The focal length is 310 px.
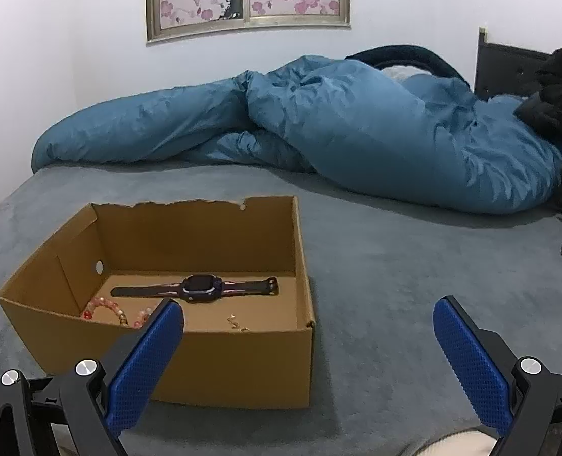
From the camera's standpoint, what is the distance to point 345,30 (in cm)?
169.3

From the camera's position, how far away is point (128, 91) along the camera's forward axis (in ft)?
6.203

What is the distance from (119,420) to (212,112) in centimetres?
82.3

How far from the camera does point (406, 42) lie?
169.0cm

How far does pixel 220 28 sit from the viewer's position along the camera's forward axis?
5.722 feet

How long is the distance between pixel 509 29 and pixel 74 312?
178.4 centimetres

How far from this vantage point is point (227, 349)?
0.201 metres

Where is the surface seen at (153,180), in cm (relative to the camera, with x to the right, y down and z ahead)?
(-33.7, -12.0, 76.9)

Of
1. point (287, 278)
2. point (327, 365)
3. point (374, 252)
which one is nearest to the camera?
point (327, 365)

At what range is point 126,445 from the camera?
20.9cm

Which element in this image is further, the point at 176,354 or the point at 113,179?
the point at 113,179

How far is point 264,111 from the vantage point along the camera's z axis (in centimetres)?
68.8

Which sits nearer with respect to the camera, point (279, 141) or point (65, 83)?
point (279, 141)

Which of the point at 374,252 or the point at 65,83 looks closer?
the point at 374,252

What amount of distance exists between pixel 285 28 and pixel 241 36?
0.946 ft

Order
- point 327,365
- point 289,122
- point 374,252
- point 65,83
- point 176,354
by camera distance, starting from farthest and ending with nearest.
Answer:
point 65,83
point 289,122
point 374,252
point 327,365
point 176,354

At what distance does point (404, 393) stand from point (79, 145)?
3.441 feet

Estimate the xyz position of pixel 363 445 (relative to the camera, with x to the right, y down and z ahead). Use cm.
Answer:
(6.4, 18.4, 21.0)

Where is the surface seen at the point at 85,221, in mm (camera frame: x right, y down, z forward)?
(-273, -7, 373)

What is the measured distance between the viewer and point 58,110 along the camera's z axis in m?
1.676

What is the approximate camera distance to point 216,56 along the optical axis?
5.904 feet

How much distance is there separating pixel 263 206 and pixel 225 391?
0.746 ft

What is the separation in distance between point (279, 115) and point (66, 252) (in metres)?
0.493
